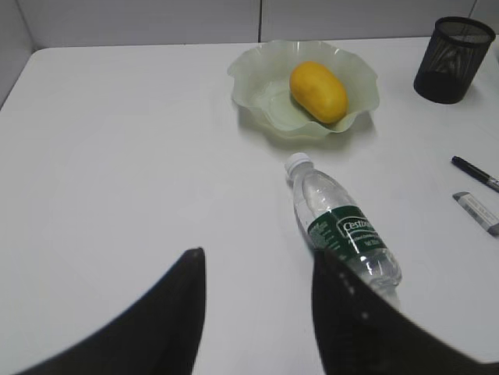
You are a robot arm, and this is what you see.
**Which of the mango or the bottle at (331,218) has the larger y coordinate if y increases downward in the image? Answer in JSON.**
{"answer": "the bottle"}

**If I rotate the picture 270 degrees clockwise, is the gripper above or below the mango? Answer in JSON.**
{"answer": "below"}

